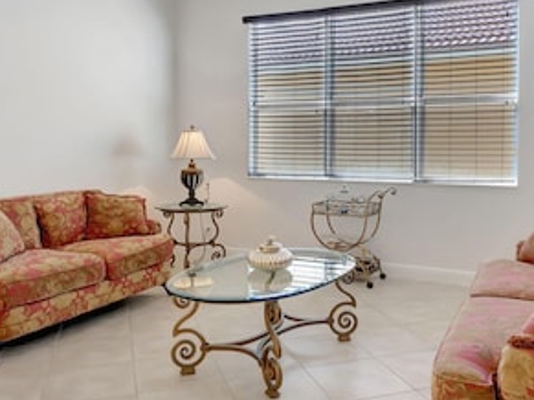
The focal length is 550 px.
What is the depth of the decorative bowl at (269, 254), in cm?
308.8
